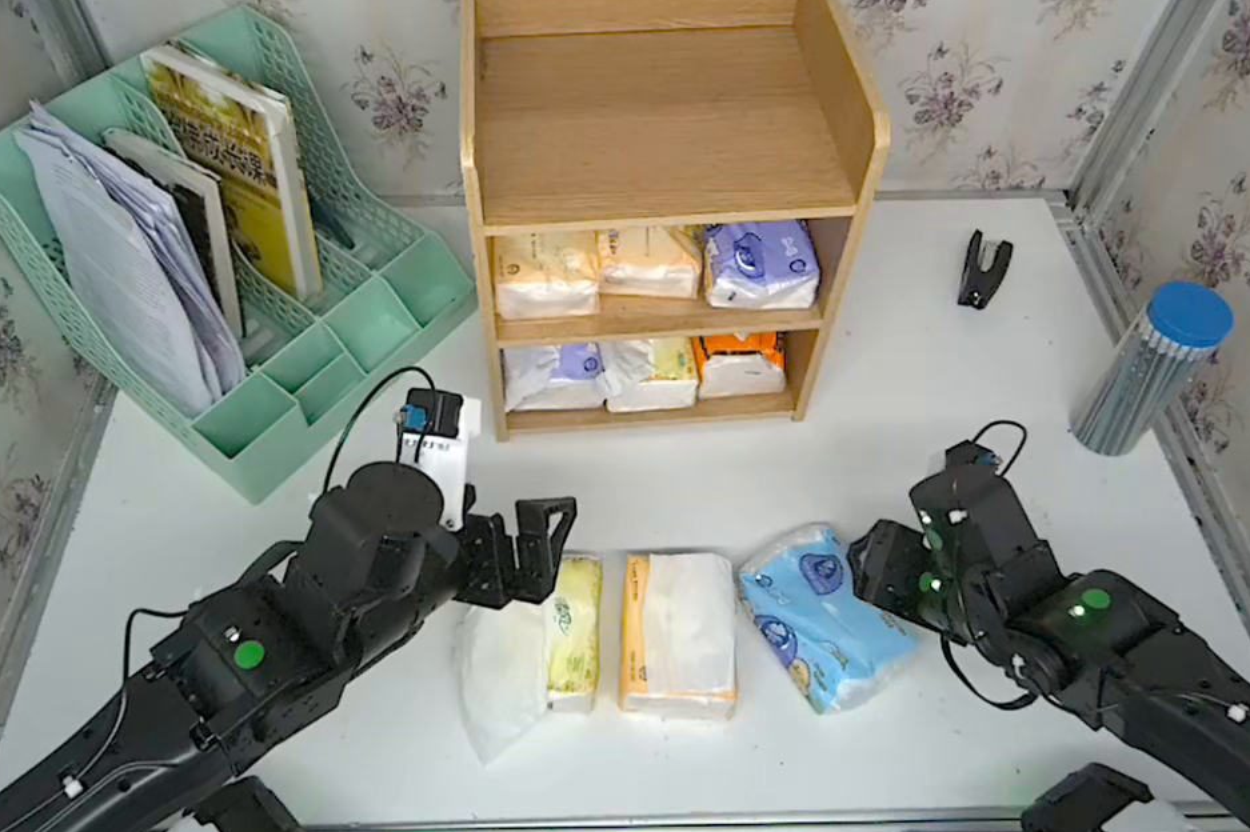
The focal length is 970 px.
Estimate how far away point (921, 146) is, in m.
1.227
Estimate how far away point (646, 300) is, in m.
0.904
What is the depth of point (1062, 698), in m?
0.591
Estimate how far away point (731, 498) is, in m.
0.991
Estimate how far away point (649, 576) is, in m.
0.862
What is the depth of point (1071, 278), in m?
1.179
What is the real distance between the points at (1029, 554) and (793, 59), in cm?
48.0
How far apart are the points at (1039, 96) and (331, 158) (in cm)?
83.7
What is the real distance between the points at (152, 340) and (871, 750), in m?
0.751
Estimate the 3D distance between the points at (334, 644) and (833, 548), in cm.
50.9
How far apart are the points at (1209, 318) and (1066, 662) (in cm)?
44.4
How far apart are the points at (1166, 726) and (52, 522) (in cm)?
99.6
